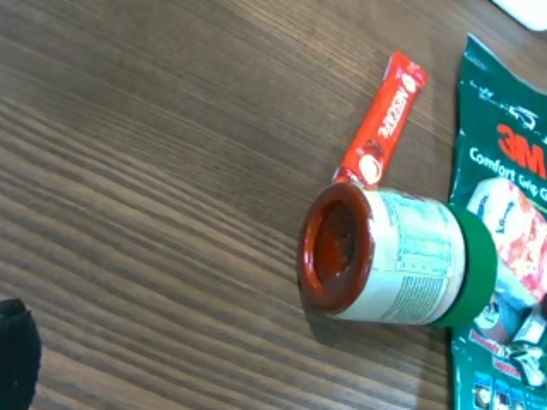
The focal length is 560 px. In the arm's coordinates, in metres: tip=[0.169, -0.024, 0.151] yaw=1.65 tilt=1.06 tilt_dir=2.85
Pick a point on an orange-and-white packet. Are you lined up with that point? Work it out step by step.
Orange-and-white packet: pixel (356, 163)
Where the gripper would land if lowered vertically: (87, 383)
Error right in the picture ≈ 0.128 m
Error up in the picture ≈ 0.128 m
Picture right, in the arm's axes = (cos(yaw), sin(yaw)) = (cos(1.65), sin(1.65)) = (-0.079, 0.997)
Picture up, in the arm's axes = (-sin(yaw), cos(yaw)) = (-0.997, -0.079)
Move = error right * picture right + error up * picture up = 0.128 * (-0.079, 0.997) + 0.128 * (-0.997, -0.079) = (-0.138, 0.118) m
Goal = tip + move = (0.169, -0.024) + (-0.138, 0.118) = (0.031, 0.094) m
Distance to move = sqrt((-0.138)^2 + 0.118^2) = 0.182 m
Lined up (within 0.02 m)? 0.182 >= 0.02, so no
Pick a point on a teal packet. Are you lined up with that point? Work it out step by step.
Teal packet: pixel (517, 402)
Where the gripper would land if lowered vertically: (87, 383)
Error right in the picture ≈ 0.249 m
Error up in the picture ≈ 0.000 m
Picture right, in the arm's axes = (cos(yaw), sin(yaw)) = (cos(1.65), sin(1.65)) = (-0.079, 0.997)
Picture up, in the arm's axes = (-sin(yaw), cos(yaw)) = (-0.997, -0.079)
Move = error right * picture right + error up * picture up = 0.249 * (-0.079, 0.997) + 0.000 * (-0.997, -0.079) = (-0.020, 0.248) m
Goal = tip + move = (0.169, -0.024) + (-0.020, 0.248) = (0.149, 0.224) m
Distance to move = sqrt((-0.020)^2 + 0.248^2) = 0.249 m
Lined up (within 0.02 m)? 0.249 >= 0.02, so no
